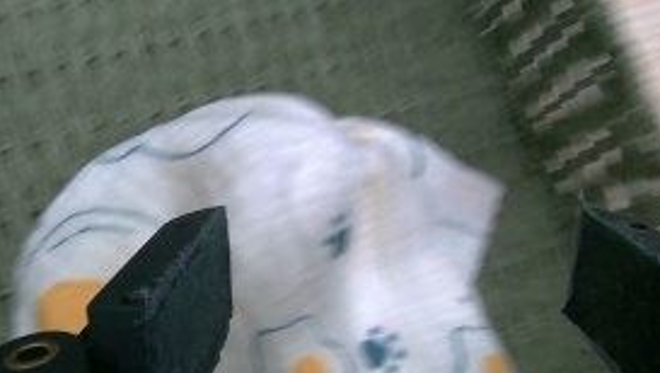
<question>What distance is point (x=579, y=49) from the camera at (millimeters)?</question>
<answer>174 millimeters.</answer>
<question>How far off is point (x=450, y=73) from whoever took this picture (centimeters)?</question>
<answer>21.7 centimeters.</answer>
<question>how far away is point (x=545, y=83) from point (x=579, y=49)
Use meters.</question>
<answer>0.022 meters.</answer>
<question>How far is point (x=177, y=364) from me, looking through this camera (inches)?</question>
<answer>3.0 inches.</answer>
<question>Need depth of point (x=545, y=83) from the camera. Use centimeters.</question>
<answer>19.4 centimeters.</answer>
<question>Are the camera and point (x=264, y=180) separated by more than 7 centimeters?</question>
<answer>Yes.</answer>
